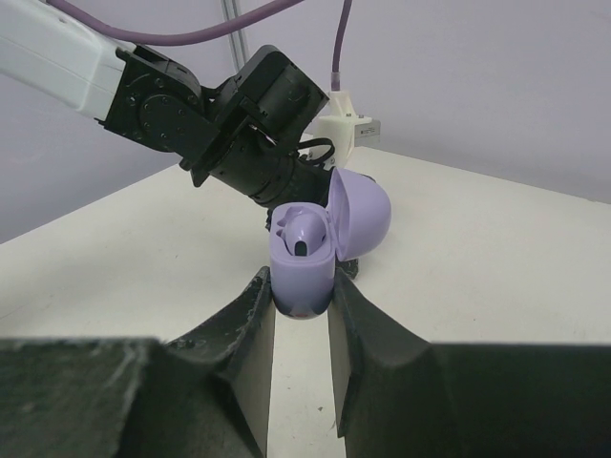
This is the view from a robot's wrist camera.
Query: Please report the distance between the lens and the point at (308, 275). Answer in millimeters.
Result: roughly 108 mm
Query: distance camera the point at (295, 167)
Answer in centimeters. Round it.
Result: roughly 35 cm
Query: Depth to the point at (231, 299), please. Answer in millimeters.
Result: roughly 438 mm
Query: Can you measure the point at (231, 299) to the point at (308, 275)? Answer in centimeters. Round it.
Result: roughly 35 cm
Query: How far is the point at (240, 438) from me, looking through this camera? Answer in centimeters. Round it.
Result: roughly 7 cm
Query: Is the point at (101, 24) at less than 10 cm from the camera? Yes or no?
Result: no
